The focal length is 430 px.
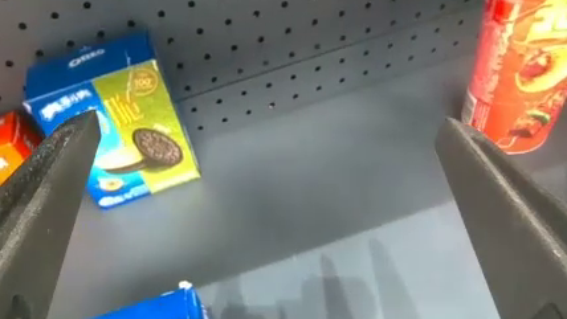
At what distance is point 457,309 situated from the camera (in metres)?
0.31

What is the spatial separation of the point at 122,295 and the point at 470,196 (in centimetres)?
29.0

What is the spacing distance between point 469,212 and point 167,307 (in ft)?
0.39

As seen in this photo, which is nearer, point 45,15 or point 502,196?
point 502,196

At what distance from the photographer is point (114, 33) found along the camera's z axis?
32.8 centimetres

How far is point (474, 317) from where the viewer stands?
0.30 m

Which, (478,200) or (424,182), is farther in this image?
(424,182)

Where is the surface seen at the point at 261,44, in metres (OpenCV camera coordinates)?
(-0.021, -0.102, 0.383)

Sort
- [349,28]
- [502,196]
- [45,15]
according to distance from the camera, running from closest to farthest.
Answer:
1. [502,196]
2. [45,15]
3. [349,28]

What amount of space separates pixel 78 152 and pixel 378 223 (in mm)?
289

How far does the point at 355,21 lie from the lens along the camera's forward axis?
402mm

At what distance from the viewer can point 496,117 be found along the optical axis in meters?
0.38

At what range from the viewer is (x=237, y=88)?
0.41 metres

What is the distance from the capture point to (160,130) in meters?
0.34

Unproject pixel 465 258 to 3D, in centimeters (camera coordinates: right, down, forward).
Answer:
(13.2, 7.3, 33.4)

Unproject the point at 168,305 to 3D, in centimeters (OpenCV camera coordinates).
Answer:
(-4.7, 5.9, 17.1)

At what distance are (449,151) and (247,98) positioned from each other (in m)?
0.31

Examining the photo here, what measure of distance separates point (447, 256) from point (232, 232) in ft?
0.54

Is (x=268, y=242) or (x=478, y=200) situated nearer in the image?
(x=478, y=200)

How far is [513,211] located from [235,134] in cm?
35.6

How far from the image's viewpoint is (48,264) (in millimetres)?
88

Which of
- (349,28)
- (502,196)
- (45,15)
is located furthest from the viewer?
(349,28)

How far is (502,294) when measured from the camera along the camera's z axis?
0.10m
